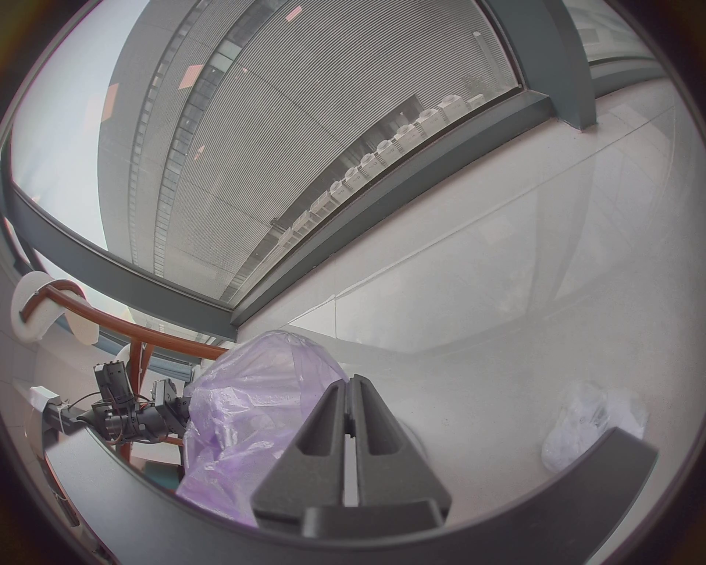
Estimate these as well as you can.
Which sits closer to the camera, the point at (270,255) or the point at (485,408), in this frame?
The point at (485,408) is closest.
Figure out whether the point at (232,143) or the point at (415,383) is nearer the camera.
The closer one is the point at (415,383).
distance the point at (485,408) and the point at (415,383)
Best guess: 0.103m.
Calculate the distance from the point at (210,320) to the point at (232,143).
Just about 0.831m.
Out of the point at (210,320) and the point at (466,206), which one is the farther away?
the point at (210,320)
What's the z-distance of the point at (424,372) from the camera?
0.249m, roughly.
Give the 3D distance separating the point at (466,206) and the point at (424,372).
Around 0.287m.
